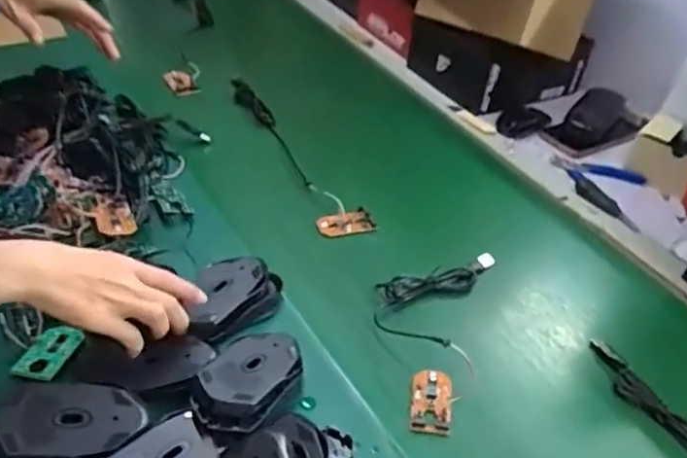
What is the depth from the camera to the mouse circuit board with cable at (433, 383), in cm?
64.1
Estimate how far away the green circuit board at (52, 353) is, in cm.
57.2
